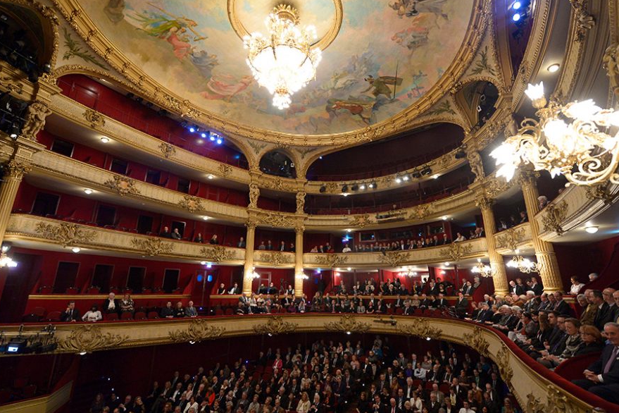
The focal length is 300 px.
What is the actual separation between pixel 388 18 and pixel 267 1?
517cm

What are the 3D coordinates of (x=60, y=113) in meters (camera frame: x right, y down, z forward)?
(-9.84, -3.67, 11.85)

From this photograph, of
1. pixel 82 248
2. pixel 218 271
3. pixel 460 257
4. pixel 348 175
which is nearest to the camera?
pixel 82 248

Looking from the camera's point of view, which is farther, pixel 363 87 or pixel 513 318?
pixel 363 87

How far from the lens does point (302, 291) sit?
1881 cm

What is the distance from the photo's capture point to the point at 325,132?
66.5ft

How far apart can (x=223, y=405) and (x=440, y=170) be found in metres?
15.2

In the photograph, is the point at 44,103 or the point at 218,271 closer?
the point at 44,103

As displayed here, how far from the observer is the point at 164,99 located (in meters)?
15.7

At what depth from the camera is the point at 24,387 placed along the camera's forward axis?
1038cm

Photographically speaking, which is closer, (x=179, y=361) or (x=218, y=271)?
(x=179, y=361)

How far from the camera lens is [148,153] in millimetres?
15164

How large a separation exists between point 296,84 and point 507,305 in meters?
10.2

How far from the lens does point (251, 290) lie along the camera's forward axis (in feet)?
56.8

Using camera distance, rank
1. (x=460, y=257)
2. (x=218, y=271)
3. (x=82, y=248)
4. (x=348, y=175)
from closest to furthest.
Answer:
(x=82, y=248), (x=460, y=257), (x=218, y=271), (x=348, y=175)

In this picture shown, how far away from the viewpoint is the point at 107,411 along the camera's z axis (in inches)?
392

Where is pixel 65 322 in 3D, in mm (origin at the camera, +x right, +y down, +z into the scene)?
(-8074, 3810, 10140)

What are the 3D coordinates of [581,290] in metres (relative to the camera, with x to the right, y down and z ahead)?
(7.07, 2.17, 7.97)

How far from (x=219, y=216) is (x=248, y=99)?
7009 mm

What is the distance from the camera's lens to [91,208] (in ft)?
46.8

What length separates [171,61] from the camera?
1473 centimetres

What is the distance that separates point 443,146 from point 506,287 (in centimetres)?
1033

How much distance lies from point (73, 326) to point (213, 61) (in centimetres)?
1258
